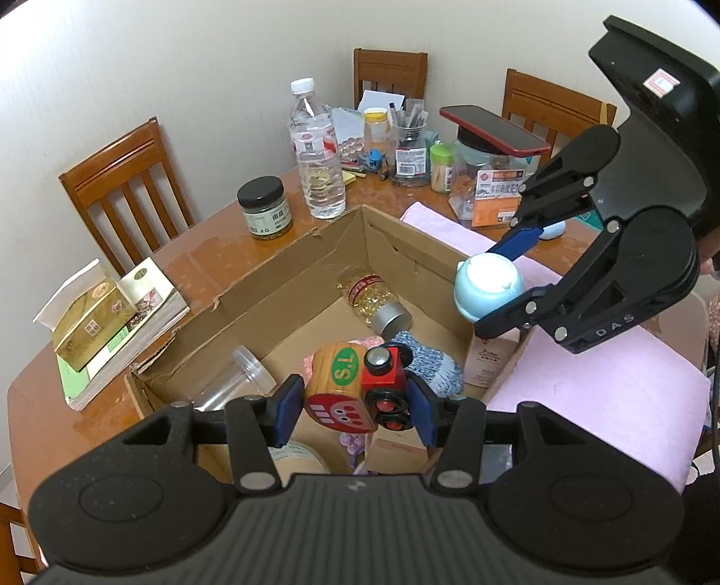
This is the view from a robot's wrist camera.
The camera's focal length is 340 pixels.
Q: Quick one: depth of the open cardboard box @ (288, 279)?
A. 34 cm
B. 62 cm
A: A.
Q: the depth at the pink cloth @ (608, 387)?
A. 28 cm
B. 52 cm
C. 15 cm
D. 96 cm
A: A.
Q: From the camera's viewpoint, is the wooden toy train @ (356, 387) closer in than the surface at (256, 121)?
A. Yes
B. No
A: A.
